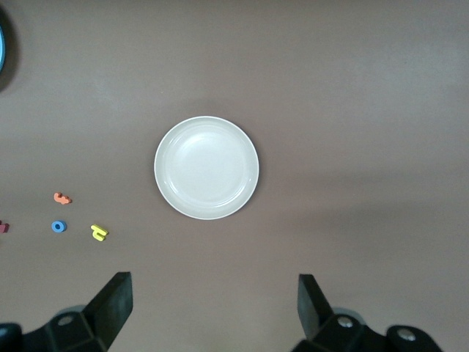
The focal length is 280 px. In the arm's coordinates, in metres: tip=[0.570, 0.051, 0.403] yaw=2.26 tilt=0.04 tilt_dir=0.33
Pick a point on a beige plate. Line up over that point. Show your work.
Beige plate: pixel (207, 167)
Spot straight below the gripper: (231, 175)
Offset right in the picture ≈ -0.048 m
Offset up in the picture ≈ 0.017 m
Picture right, in the arm's axes = (cos(yaw), sin(yaw)) = (cos(2.26), sin(2.26)) = (-0.636, 0.772)
Picture up, in the arm's axes = (-sin(yaw), cos(yaw)) = (-0.772, -0.636)
Move = offset right × picture right + offset up × picture up = -0.048 × (-0.636, 0.772) + 0.017 × (-0.772, -0.636) = (0.017, -0.048) m
Target = tip + move = (0.570, 0.051) + (0.017, -0.048) = (0.587, 0.003) m
Distance to move = √(0.017² + (-0.048)²) = 0.051 m
Lined up already (within 0.02 m)? 0.051 ≥ 0.02, so no
